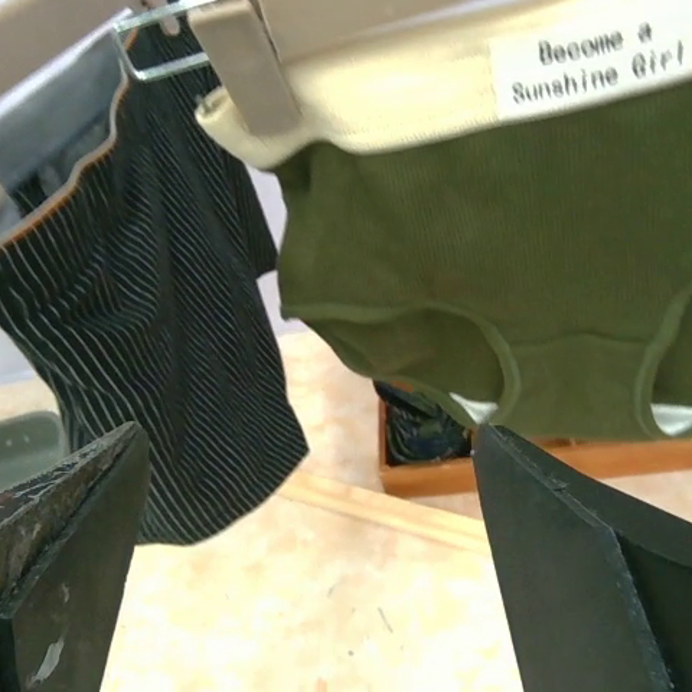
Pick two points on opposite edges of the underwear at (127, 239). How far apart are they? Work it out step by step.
True size ≈ 25.9 cm
Endpoints: (31, 96), (286, 476)
Size in the image = sqrt((286 - 31)^2 + (476 - 96)^2) = 458 px
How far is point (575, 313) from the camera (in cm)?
26.4
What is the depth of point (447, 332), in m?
0.318
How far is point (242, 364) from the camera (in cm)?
37.8
